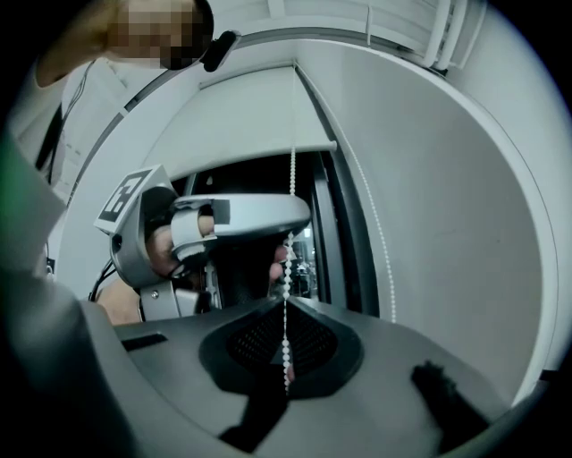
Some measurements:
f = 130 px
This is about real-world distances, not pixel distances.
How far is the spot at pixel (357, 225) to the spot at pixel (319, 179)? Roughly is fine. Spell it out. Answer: six inches
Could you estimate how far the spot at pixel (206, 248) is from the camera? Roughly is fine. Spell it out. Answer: four inches
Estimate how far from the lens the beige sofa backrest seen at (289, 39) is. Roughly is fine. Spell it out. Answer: not visible
